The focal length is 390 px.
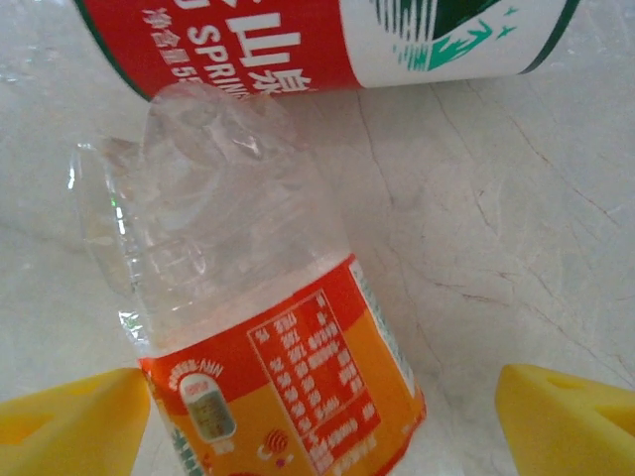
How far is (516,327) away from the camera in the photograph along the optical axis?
0.373 ft

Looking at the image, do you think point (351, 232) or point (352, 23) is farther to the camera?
point (351, 232)

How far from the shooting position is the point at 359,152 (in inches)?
4.68

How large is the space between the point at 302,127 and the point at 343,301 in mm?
65

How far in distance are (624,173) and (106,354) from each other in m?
0.171

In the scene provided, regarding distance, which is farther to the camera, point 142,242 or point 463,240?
point 463,240

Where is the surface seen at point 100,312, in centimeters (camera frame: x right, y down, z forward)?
(-7.3, 2.5, 13.3)

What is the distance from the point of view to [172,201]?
0.077 metres

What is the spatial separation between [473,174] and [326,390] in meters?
0.078

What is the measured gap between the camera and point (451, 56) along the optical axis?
78 mm

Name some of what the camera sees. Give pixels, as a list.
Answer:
- crushed clear plastic bottle [269,338]

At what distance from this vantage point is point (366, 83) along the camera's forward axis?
0.090 meters

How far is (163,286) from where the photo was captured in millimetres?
74

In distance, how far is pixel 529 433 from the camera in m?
0.080

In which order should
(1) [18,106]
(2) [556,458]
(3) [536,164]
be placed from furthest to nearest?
(1) [18,106], (3) [536,164], (2) [556,458]

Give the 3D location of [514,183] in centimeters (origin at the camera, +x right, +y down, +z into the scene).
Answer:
(5.9, -1.6, 11.3)

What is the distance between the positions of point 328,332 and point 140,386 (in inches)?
1.93

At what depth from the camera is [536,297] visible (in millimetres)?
113
